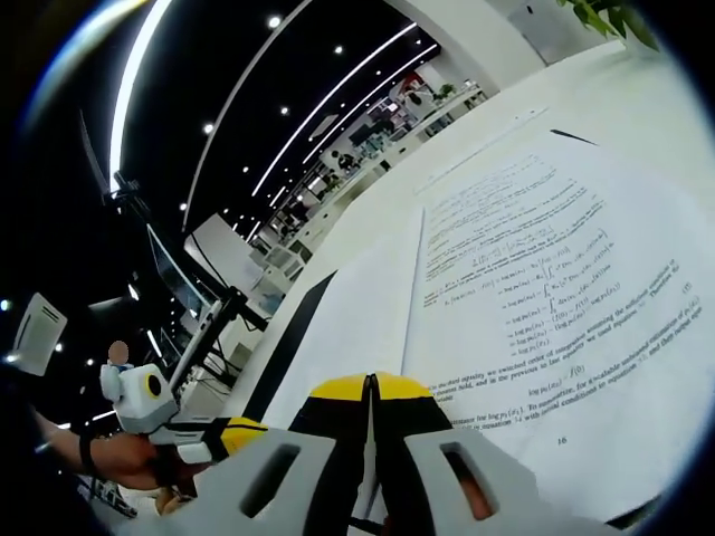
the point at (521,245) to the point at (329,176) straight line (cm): 579.5
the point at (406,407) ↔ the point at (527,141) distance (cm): 30.9
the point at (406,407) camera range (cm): 7.7
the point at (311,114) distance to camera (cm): 416.7
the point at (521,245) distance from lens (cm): 11.6
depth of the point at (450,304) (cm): 13.2
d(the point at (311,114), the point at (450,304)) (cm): 545.9
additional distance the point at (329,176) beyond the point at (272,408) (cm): 511.8
